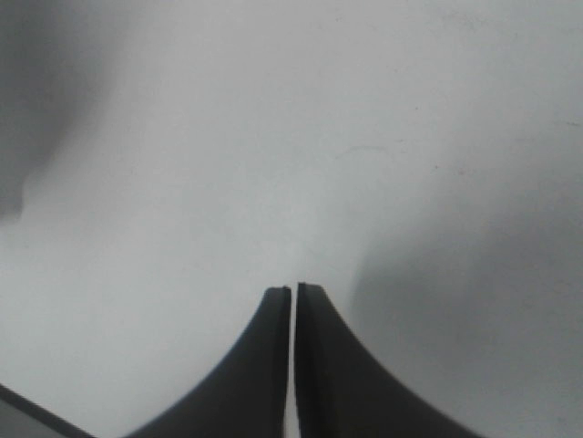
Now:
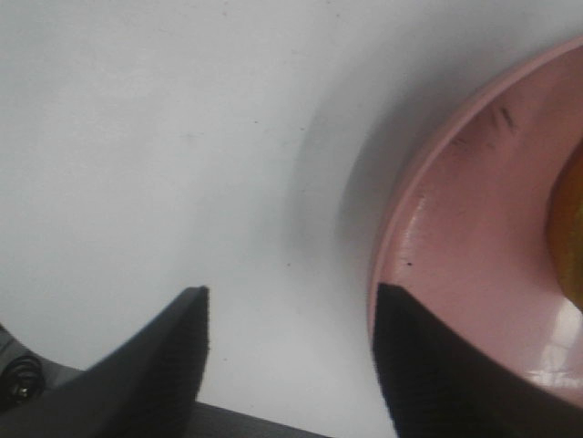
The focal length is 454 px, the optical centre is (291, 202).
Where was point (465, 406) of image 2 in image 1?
on the gripper
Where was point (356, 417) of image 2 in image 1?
out of view
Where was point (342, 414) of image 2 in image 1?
out of view
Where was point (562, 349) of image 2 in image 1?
out of view
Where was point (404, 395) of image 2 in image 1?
on the gripper
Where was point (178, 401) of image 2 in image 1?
on the gripper
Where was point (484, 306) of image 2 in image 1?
out of view
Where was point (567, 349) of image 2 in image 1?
out of view
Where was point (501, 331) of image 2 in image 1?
out of view
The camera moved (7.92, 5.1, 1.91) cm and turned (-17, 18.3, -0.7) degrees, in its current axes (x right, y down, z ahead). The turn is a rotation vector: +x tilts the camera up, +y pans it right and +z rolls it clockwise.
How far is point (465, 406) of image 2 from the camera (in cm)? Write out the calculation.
Same point in image 1: it moves with the camera, so can't triangulate
Estimated depth ≈ 6.8 cm
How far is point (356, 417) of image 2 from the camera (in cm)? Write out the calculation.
Same point in image 1: out of view, so can't triangulate
Estimated depth ≈ 19.7 cm
